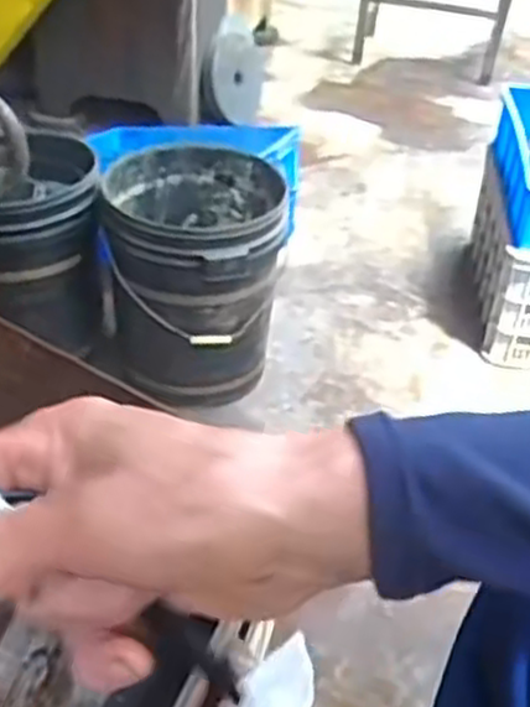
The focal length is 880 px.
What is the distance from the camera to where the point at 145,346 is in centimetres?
181.7

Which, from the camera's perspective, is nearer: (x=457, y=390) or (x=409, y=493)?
(x=409, y=493)

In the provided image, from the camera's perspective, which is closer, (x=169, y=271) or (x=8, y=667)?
(x=8, y=667)

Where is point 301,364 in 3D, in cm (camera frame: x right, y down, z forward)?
(8.3, 2.6, 203.8)

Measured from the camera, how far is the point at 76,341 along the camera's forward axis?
186.2cm

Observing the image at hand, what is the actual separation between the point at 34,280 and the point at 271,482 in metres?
1.582

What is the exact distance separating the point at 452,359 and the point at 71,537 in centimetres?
191.0

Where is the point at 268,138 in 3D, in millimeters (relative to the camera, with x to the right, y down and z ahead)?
(7, -571, 2358)

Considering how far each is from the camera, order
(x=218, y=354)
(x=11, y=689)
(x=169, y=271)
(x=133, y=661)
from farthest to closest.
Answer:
(x=218, y=354), (x=169, y=271), (x=11, y=689), (x=133, y=661)

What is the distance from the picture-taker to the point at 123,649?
10.53 inches

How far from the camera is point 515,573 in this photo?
0.911 feet

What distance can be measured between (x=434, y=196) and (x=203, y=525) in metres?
2.712

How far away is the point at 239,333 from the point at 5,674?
4.685 feet

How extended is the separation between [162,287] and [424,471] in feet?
4.702

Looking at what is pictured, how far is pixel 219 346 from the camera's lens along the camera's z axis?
69.37 inches

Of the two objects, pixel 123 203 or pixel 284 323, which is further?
pixel 284 323

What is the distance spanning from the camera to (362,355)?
2080 mm

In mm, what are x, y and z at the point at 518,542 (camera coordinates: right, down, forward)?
(78, 58, 275)

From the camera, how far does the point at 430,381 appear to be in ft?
6.703

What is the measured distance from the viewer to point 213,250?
1598 mm

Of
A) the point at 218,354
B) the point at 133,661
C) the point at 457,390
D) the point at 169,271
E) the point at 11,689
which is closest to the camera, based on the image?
the point at 133,661

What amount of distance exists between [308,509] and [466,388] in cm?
184.9

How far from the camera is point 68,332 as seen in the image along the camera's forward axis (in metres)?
1.837
